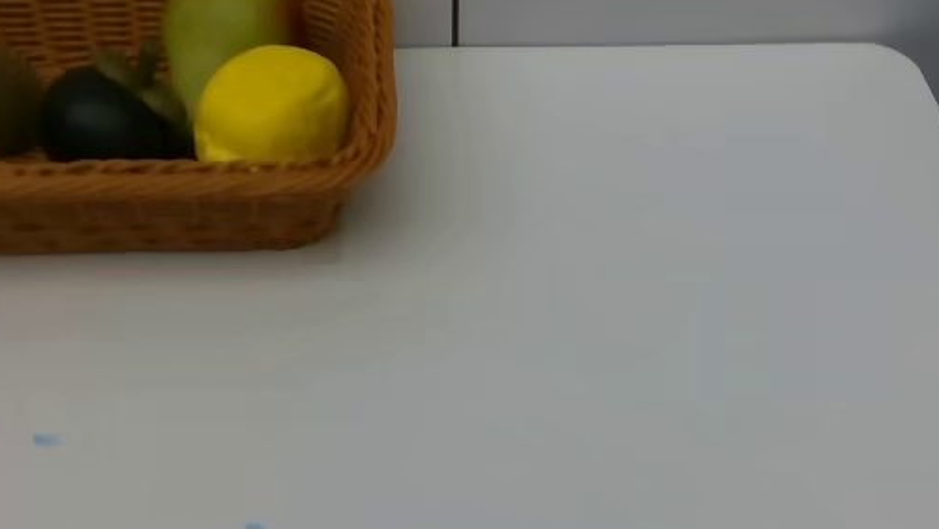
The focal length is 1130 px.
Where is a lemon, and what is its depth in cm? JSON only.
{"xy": [274, 104], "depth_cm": 50.7}
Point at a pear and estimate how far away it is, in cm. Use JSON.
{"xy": [229, 10], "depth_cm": 54.6}
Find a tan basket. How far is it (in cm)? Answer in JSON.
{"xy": [59, 4], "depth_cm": 60.9}
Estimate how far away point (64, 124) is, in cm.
51.0
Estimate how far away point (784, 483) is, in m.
0.458
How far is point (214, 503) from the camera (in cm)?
44.4
